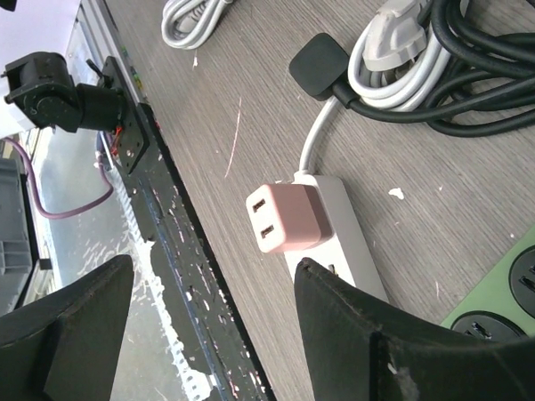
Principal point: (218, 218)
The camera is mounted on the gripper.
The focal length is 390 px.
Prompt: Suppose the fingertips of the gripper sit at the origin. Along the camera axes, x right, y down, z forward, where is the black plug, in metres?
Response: (0.070, -0.121, 0.107)

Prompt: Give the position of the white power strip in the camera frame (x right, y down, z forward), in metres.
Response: (0.079, 0.023, 0.250)

